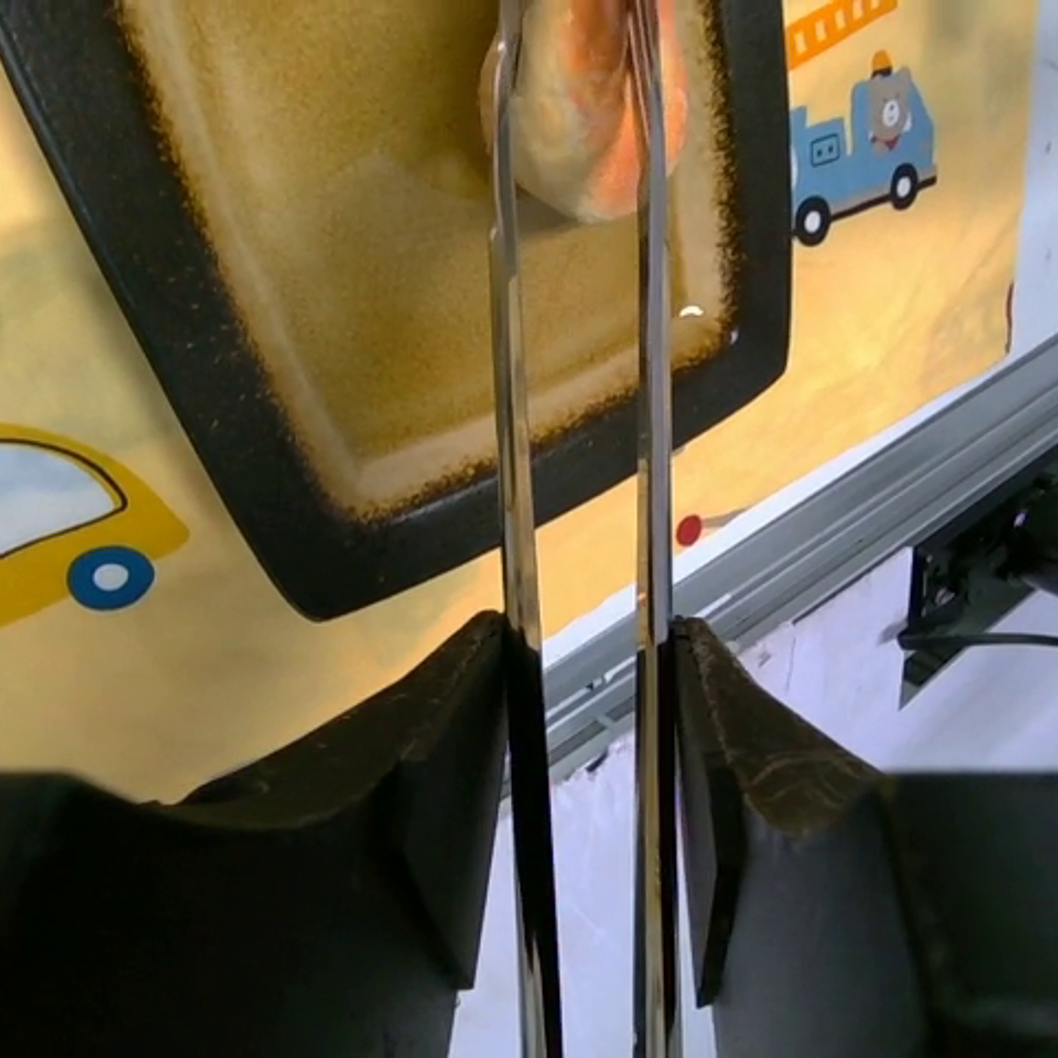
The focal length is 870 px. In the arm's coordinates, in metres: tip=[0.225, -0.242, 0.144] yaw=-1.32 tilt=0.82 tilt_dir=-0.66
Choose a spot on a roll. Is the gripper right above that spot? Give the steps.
Roll: at (585, 111)
Where the gripper would land: (332, 467)
Offset right in the picture ≈ 0.059 m
Offset up in the picture ≈ 0.085 m
Picture right, in the arm's axes = (cos(yaw), sin(yaw)) = (cos(-1.32), sin(-1.32)) = (0.248, -0.969)
Picture up, in the arm's axes = (-sin(yaw), cos(yaw)) = (0.969, 0.248)
Move = offset right × picture right + offset up × picture up = 0.059 × (0.248, -0.969) + 0.085 × (0.969, 0.248) = (0.097, -0.036) m
New position = tip + move = (0.225, -0.242) + (0.097, -0.036) = (0.322, -0.278) m
Distance to move = √(0.097² + (-0.036)²) = 0.103 m
Lined up (within 0.02 m)? 0.103 ≥ 0.02, so no
